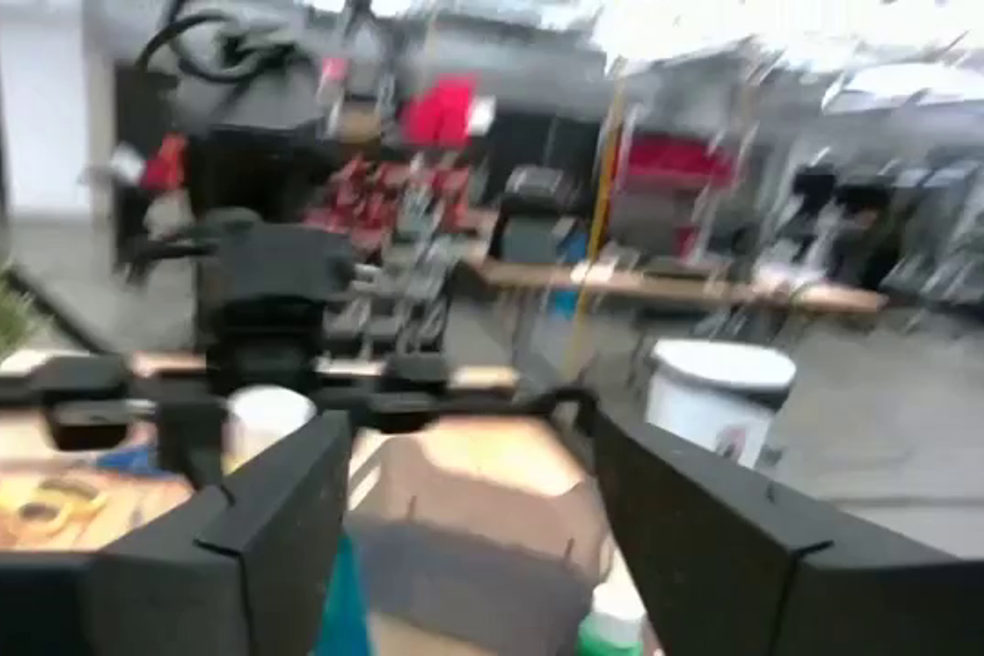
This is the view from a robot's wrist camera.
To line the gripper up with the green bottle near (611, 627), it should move 9.5 centimetres right and 20.3 centimetres down.
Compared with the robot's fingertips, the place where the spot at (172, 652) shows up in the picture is lower.
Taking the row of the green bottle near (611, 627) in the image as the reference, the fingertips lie above it.
